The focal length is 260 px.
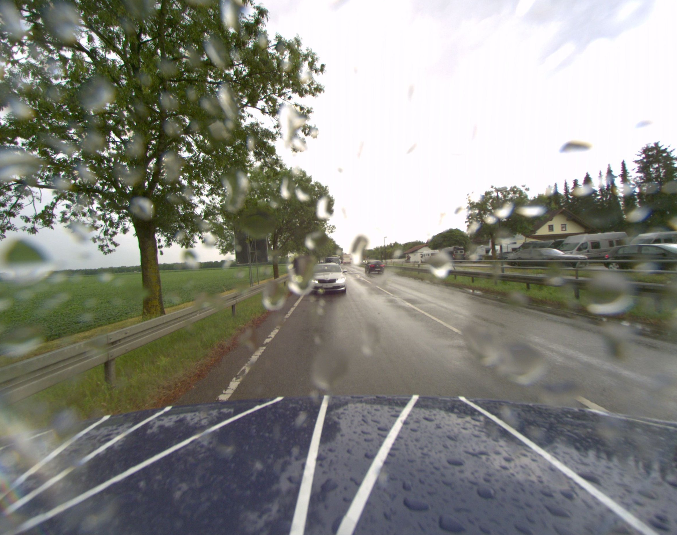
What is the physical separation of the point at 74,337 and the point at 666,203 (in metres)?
70.9

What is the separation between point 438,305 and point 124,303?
22.8 meters

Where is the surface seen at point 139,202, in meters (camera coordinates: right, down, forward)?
(-6.42, -2.10, 8.18)

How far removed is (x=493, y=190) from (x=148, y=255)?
38.3 metres

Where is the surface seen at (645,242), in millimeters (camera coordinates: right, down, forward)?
(32425, -2681, 29393)

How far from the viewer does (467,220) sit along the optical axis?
3843 cm

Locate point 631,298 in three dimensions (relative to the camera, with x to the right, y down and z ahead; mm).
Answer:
(7071, 741, 6714)

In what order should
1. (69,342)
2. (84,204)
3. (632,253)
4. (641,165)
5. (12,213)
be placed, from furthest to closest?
(641,165) → (632,253) → (84,204) → (69,342) → (12,213)

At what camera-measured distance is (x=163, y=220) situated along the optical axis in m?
7.56

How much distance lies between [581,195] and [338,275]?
6275 cm

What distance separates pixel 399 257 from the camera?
3176 inches

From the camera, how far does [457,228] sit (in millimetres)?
56756

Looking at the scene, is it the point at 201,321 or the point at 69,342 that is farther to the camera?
the point at 69,342

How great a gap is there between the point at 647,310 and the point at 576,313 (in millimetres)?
1697

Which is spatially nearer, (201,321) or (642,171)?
(201,321)

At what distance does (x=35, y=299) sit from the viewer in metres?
27.1

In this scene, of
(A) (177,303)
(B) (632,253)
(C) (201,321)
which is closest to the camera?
(C) (201,321)

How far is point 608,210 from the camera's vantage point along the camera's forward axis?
48031 mm

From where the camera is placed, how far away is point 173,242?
9880mm

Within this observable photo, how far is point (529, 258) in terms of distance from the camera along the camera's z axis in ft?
65.6

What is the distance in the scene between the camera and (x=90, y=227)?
1035 centimetres

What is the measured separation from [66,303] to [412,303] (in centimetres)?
2982

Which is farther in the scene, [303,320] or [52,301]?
[52,301]
